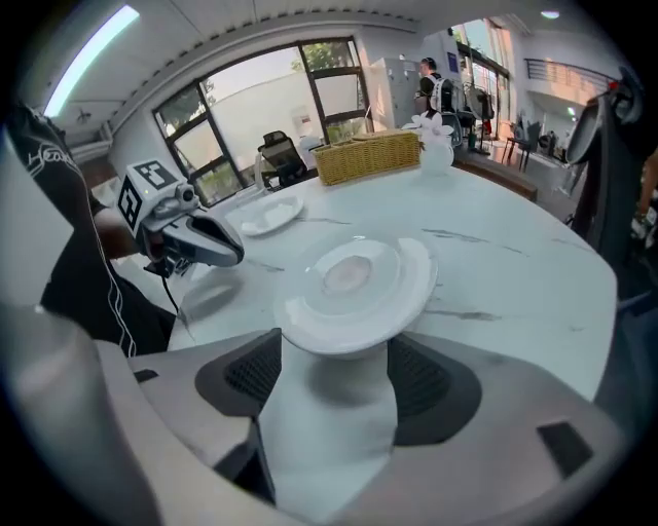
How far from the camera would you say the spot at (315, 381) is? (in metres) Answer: 0.11
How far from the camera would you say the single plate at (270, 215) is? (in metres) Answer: 0.36
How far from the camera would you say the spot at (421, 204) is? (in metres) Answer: 0.25
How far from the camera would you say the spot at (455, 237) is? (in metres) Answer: 0.18
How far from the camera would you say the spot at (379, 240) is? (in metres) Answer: 0.20
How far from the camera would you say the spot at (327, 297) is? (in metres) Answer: 0.16
